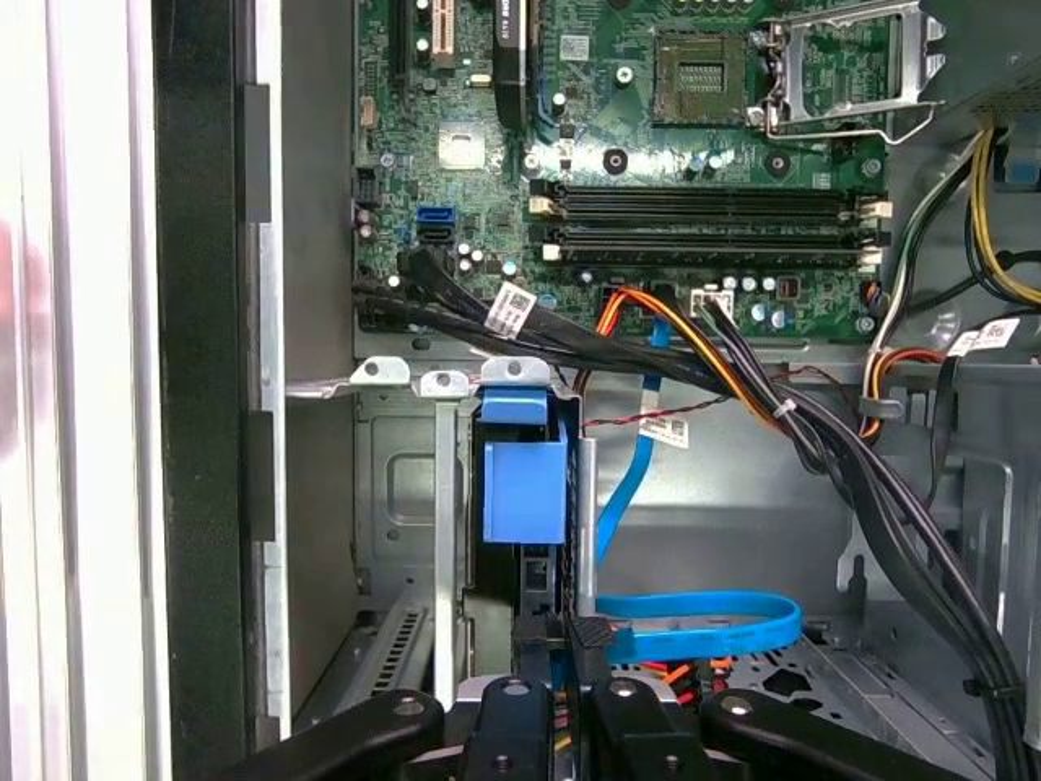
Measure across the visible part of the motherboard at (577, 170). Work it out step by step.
Physical span ≈ 24.5 cm
Endpoints: (355, 170), (884, 170)
Apparent span = 884 - 355 = 529 px
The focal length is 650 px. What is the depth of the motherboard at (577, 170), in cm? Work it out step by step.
Depth = focal length × physical span / apparent span = 650 × 24.5 / 529 = 30.1 cm
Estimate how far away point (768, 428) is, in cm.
32.5
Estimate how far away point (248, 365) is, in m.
0.15
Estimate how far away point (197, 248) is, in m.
0.15
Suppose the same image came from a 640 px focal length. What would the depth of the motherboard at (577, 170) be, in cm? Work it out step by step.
Depth = focal length × physical span / apparent span = 640 × 24.5 / 529 = 29.6 cm
